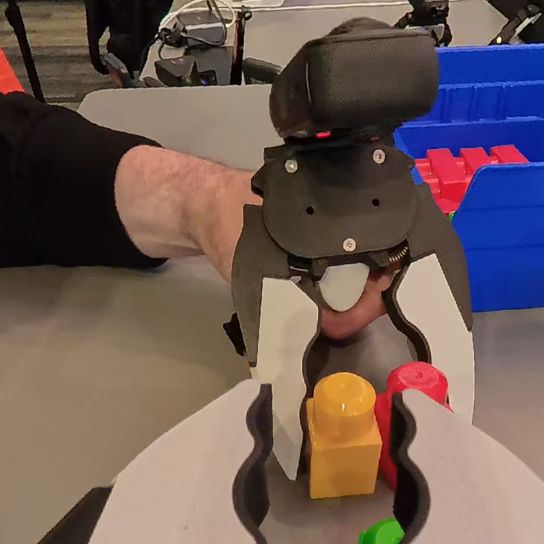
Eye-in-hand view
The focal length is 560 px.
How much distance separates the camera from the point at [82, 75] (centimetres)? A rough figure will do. 371 cm from the camera.
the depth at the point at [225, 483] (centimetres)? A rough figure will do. Maybe 9 cm.
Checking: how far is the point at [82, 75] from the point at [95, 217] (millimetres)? About 3589 mm.
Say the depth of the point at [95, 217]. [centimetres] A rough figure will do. 38 cm, roughly.
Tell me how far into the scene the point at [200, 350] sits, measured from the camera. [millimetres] I'd say 351 mm.
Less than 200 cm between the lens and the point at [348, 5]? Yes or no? yes
